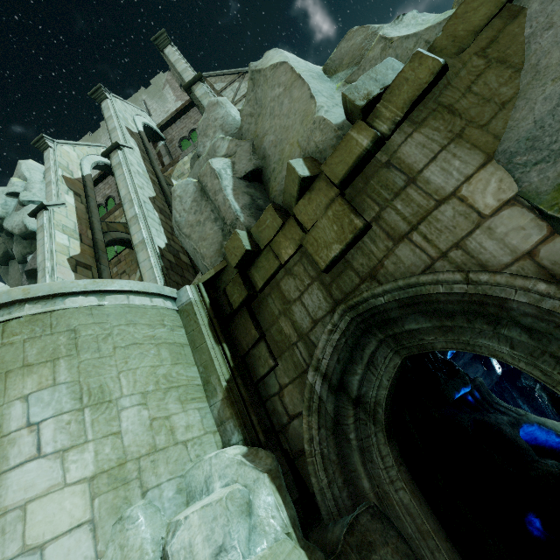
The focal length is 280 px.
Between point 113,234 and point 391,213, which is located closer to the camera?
point 391,213

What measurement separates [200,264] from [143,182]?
722 centimetres

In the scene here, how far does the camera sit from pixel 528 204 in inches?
111

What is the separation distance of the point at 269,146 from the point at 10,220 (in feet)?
69.4

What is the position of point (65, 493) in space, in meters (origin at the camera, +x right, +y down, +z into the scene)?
(-2.23, 2.21, 2.91)

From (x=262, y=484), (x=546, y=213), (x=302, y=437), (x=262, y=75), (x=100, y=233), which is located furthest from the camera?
(x=100, y=233)

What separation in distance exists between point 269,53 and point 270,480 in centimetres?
853

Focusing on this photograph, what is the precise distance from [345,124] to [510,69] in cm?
200

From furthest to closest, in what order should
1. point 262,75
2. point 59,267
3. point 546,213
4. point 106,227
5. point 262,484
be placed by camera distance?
point 106,227 → point 59,267 → point 262,75 → point 262,484 → point 546,213

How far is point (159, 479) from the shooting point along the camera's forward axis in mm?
3322

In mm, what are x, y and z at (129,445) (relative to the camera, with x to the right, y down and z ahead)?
(-1829, 2009, 3393)

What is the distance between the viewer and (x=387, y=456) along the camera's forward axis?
414 centimetres

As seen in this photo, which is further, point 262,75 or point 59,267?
point 59,267

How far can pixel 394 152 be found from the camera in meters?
3.79

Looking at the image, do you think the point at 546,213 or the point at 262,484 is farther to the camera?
the point at 262,484

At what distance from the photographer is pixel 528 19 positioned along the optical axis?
9.70ft

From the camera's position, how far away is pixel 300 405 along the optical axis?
14.7ft

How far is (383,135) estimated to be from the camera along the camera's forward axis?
385 centimetres

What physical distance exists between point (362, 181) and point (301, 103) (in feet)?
7.73

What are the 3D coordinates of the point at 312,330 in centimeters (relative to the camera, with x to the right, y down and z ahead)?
(52, 80, 445)

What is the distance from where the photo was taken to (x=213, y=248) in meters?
6.10

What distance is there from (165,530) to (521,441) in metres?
8.33

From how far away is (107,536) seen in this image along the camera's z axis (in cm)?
280
